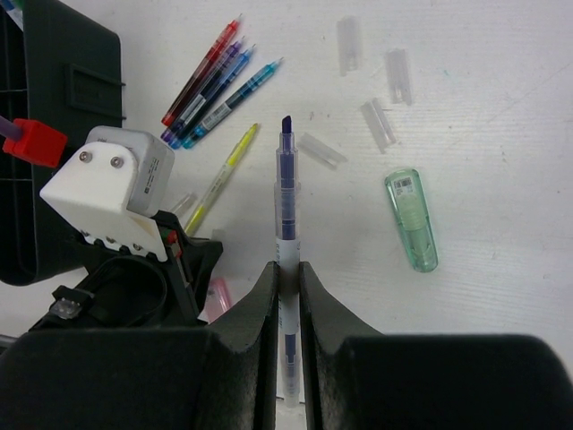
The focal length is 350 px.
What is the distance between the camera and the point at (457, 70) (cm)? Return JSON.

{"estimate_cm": 27.3}

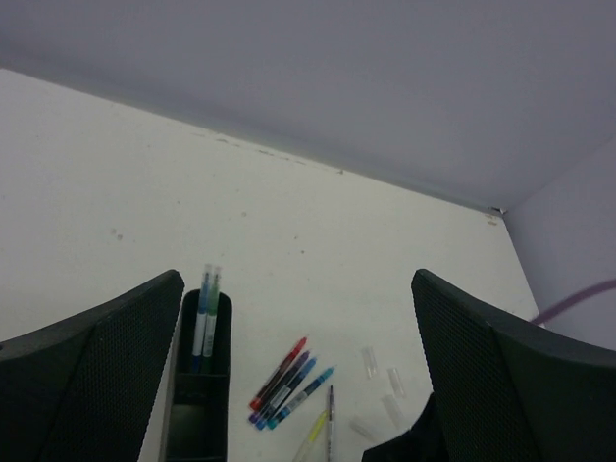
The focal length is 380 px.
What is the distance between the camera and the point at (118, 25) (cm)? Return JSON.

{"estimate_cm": 54.7}

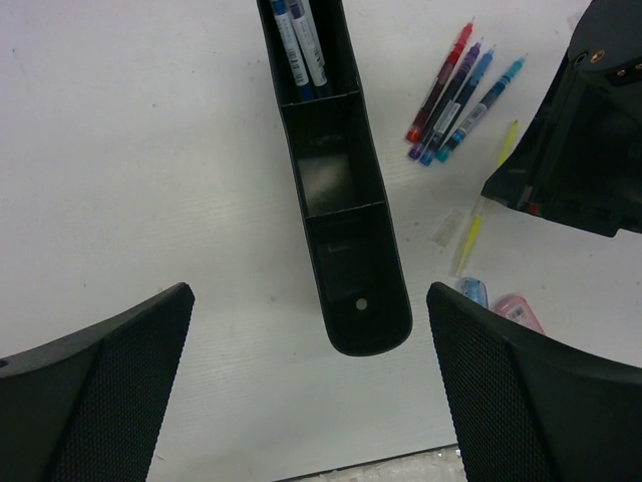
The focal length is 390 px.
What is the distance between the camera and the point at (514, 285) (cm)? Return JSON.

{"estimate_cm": 33.3}

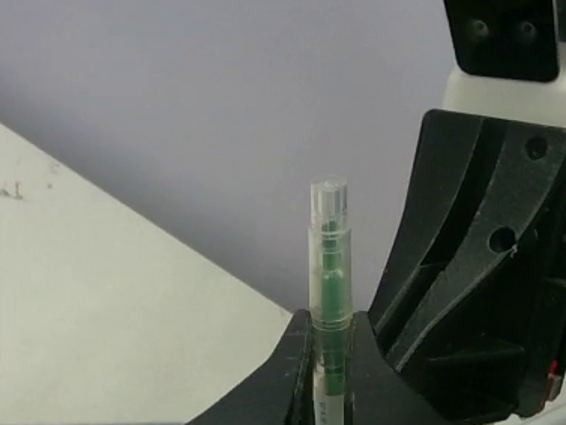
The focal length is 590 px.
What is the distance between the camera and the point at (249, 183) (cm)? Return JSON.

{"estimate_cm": 75.2}

